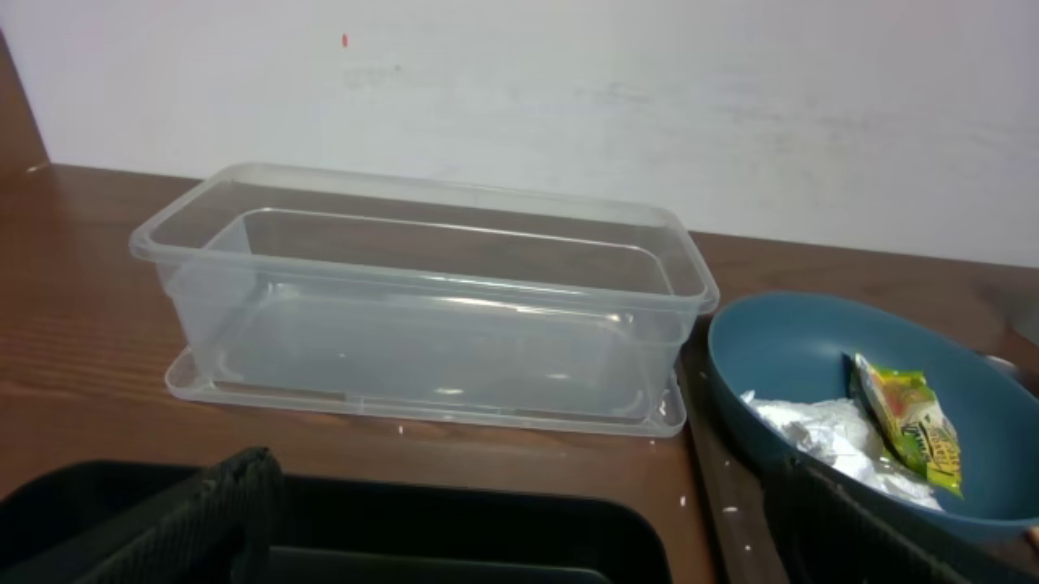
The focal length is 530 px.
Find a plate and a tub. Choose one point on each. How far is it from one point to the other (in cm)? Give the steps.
Plate: at (796, 347), depth ≈ 41.0 cm
Tub: at (424, 300), depth ≈ 30.7 cm
Gap across the image ≈ 27.3 cm
Depth gap = 41.0 - 30.7 = 10.3 cm
Distance = sqrt(gap across the image^2 + depth gap^2) = sqrt(27.3^2 + 10.3^2) = 29.2 cm
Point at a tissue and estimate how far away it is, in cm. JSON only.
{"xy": [812, 425], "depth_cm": 30.5}
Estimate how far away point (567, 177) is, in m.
0.60
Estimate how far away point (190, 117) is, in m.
0.57
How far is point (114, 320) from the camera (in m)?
0.38
